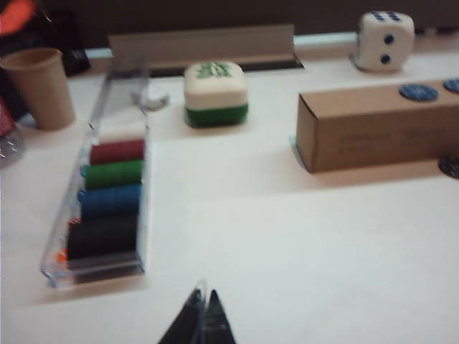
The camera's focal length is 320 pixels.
Horizontally, the box at (367, 125) is offset from the gripper to the right.
The box at (367, 125) lies ahead of the gripper tips, along the gripper axis, by 25.4 cm.
To center on the paper cup at (34, 69), the arm must translate left.
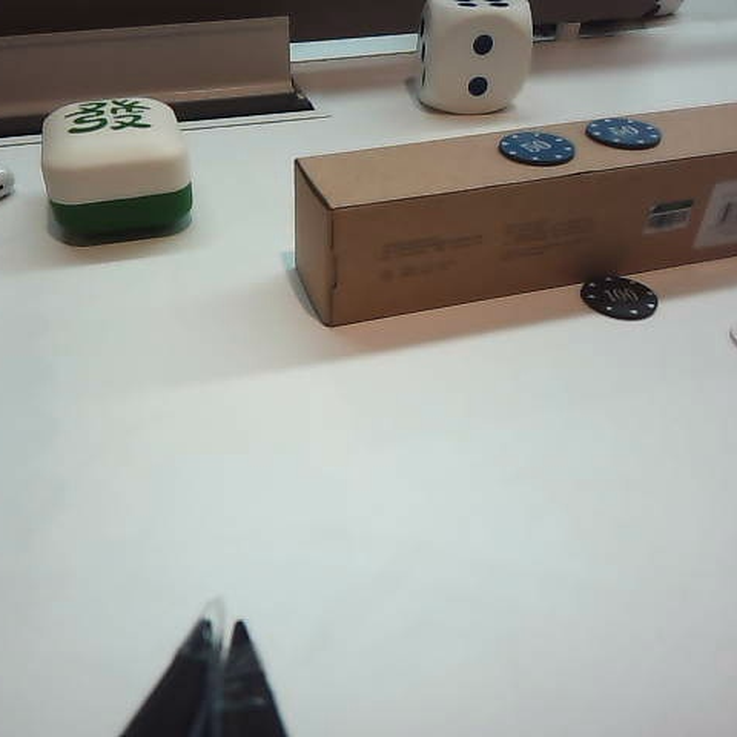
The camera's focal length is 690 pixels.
Horizontally, the box at (438, 223) is offset from the gripper to the right.
The box at (438, 223) lies ahead of the gripper tips, along the gripper axis, by 27.4 cm.
